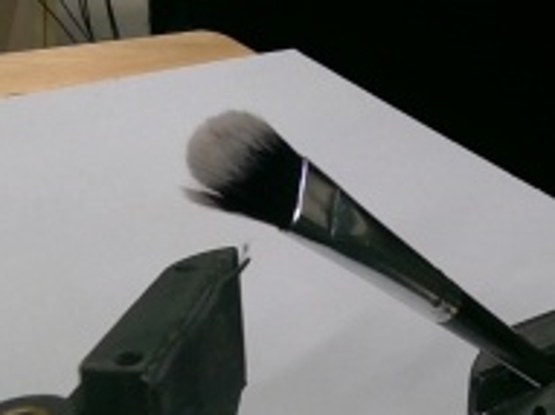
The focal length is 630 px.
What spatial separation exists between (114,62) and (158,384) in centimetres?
52.2

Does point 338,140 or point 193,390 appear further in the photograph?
point 338,140

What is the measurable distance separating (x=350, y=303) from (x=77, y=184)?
16.6cm

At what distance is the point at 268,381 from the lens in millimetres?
279

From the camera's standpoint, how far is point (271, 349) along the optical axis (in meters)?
0.294

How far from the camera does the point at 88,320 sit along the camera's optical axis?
28.9cm

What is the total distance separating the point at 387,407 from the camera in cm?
27.7

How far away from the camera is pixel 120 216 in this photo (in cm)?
35.5

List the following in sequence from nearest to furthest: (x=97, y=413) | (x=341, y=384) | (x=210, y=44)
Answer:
(x=97, y=413)
(x=341, y=384)
(x=210, y=44)

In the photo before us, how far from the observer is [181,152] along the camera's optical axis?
423mm

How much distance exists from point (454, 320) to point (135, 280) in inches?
9.29

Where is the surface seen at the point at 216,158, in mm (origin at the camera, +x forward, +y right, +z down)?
(66, -6, -5)

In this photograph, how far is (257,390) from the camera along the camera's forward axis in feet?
0.897

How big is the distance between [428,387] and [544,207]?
241 mm

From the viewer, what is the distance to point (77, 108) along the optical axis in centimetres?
44.1

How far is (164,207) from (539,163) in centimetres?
88.2

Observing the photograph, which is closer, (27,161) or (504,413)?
(504,413)

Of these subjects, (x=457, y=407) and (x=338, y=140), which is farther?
(x=338, y=140)

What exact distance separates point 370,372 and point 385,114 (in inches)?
11.92

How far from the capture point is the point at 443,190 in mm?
458

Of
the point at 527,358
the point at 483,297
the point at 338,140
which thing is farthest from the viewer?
the point at 338,140

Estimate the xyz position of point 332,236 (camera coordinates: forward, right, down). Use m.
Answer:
(0.078, 0.007, 0.004)

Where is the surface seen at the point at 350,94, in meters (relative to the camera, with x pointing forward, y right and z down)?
(0.569, 0.066, -0.101)
